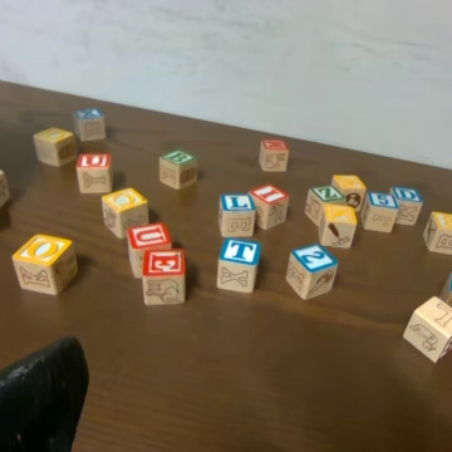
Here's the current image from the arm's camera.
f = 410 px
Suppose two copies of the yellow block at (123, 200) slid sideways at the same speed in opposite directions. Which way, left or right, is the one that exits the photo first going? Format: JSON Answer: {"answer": "left"}
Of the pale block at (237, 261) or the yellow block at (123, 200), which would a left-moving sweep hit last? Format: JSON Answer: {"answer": "the yellow block"}
